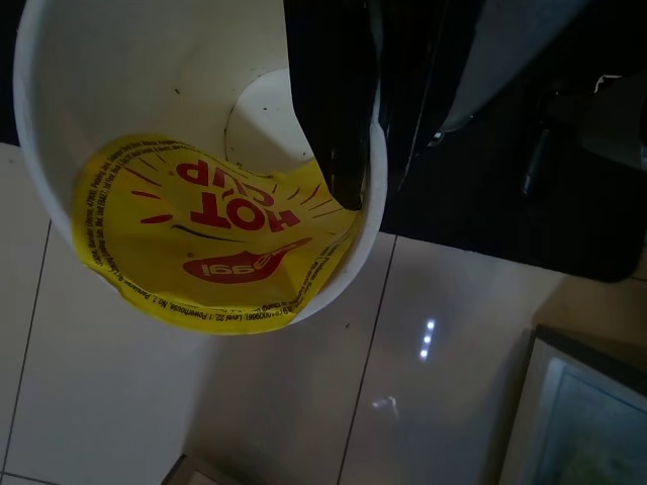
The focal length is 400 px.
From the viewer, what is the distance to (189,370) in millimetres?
689

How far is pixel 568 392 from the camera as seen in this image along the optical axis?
583 millimetres

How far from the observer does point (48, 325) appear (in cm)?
68.5

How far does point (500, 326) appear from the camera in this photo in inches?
26.45

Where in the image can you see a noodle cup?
(202,202)

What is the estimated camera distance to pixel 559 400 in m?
0.59

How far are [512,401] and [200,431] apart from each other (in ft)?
1.77

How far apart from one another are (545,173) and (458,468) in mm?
520

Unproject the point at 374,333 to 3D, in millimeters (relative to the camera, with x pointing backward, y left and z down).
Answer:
(-682, -89, 141)

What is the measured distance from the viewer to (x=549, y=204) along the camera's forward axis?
64.7 centimetres

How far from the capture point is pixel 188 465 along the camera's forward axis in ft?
2.16

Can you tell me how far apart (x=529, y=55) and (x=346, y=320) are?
1.754 feet

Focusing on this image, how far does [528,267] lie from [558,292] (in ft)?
0.22

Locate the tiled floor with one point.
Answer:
(121, 403)

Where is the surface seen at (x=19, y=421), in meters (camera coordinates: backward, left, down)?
(-0.695, 0.526, 0.297)

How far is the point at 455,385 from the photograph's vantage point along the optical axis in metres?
0.68
